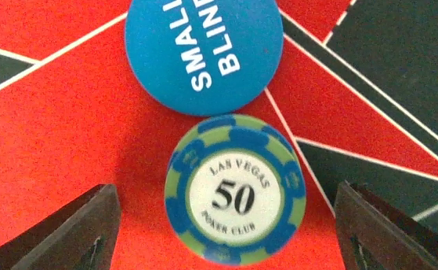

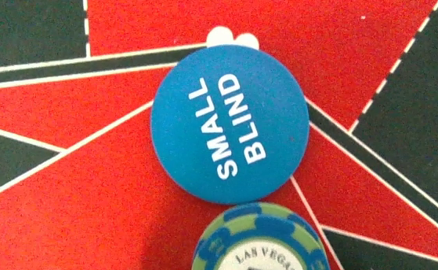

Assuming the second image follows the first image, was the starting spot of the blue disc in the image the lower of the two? no
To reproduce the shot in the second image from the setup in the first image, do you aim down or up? up
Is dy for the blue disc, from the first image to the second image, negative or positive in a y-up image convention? negative
